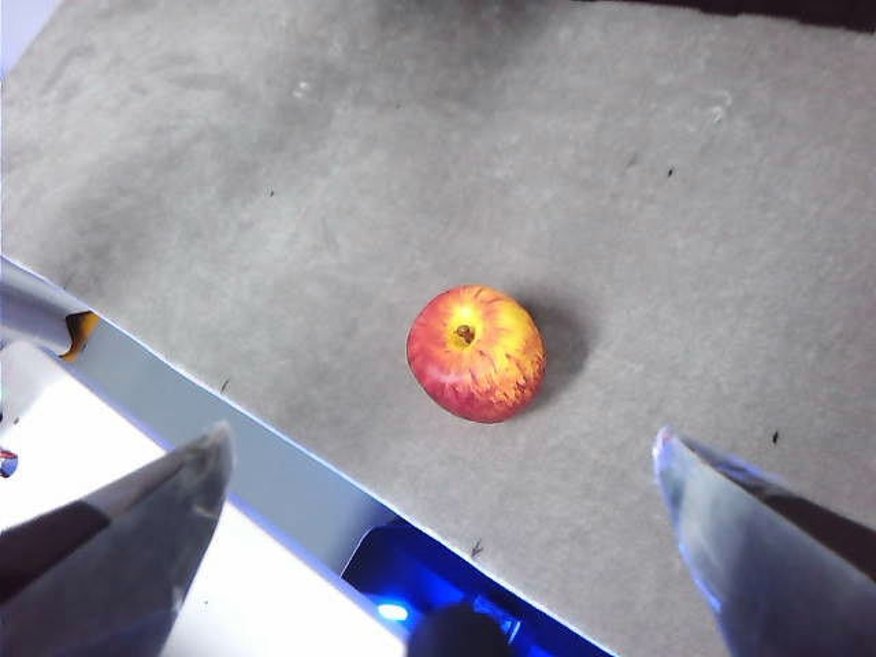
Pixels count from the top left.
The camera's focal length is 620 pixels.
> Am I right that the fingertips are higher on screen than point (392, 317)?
nope
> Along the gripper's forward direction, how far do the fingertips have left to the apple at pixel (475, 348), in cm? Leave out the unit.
17.2
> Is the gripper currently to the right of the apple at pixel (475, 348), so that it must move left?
nope
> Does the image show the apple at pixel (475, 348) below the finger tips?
nope
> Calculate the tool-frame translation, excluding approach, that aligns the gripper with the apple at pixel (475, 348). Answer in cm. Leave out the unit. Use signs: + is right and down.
(1.4, 5.1)
